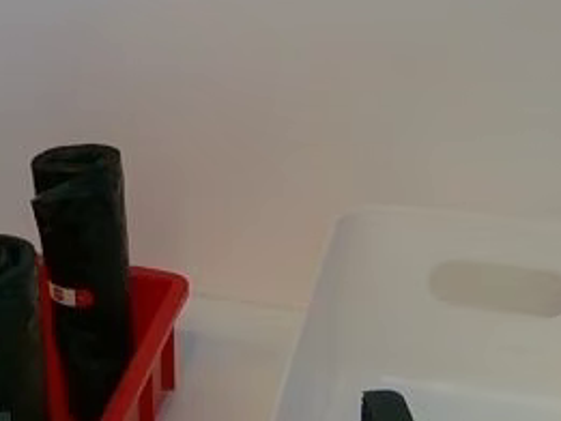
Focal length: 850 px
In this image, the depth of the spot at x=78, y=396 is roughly 47.4 cm.
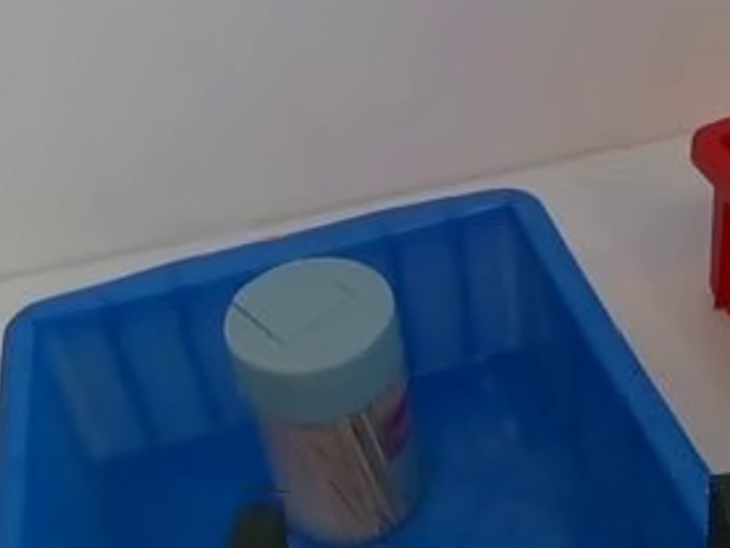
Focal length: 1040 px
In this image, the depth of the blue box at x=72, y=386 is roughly 33.9 cm.
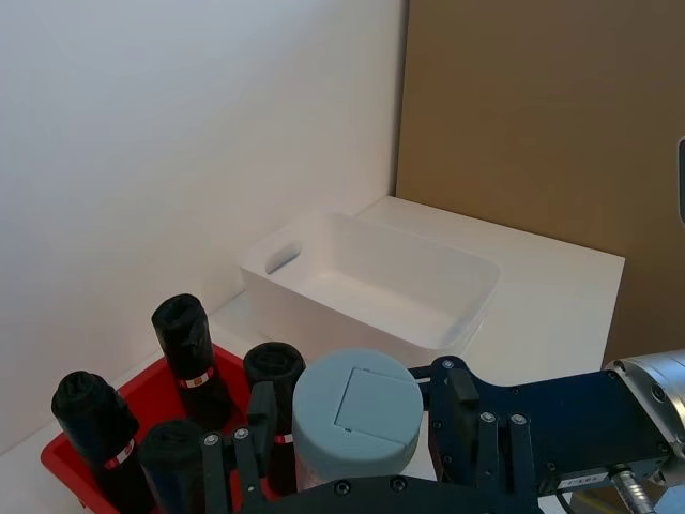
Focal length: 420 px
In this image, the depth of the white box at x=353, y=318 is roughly 43.9 cm.
